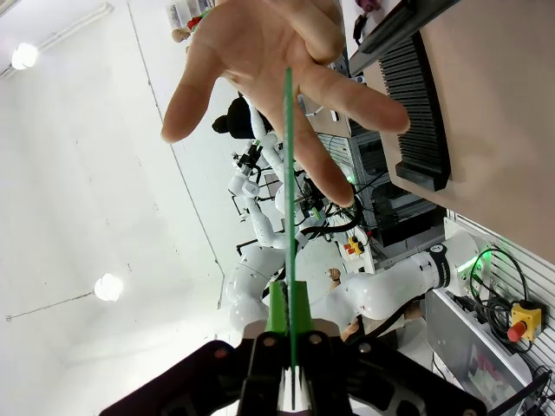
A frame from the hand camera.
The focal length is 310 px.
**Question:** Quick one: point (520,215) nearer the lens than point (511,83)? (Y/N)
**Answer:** N.

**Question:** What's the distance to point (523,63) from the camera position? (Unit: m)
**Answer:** ~0.29 m.

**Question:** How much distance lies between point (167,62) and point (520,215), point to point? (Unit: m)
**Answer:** ~5.17 m.

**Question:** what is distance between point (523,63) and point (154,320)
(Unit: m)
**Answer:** ~5.68 m.

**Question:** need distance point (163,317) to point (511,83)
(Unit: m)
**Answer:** ~5.57 m.

